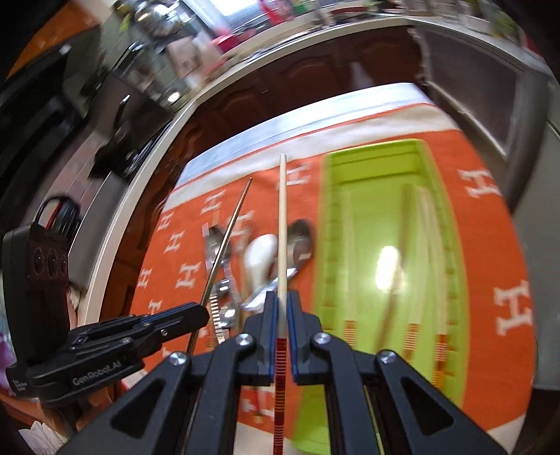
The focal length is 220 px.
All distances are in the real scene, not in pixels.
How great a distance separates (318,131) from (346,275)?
0.27 m

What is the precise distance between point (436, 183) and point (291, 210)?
0.18 meters

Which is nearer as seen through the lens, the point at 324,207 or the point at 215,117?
the point at 324,207

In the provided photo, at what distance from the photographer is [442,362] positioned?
0.390 feet

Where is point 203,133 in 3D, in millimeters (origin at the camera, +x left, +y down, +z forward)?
(369, -514, 876)

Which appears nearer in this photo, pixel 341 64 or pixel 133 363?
pixel 133 363

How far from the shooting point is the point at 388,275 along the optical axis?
184mm

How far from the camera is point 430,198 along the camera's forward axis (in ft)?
0.60

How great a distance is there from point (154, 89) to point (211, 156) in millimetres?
885

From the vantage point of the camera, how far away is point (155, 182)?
611 mm

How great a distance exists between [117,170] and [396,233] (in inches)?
38.25

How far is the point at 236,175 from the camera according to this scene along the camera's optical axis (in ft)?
1.31

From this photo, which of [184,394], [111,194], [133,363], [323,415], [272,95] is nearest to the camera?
[184,394]

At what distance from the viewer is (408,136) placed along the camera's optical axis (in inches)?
9.65

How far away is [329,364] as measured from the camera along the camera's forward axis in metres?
0.07

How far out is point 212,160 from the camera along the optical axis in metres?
0.51

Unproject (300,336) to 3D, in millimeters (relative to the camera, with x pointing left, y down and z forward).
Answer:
(-8, 39, 82)

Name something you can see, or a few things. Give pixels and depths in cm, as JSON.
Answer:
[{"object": "long lime-green plastic tray", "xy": [451, 224], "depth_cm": 13.1}]
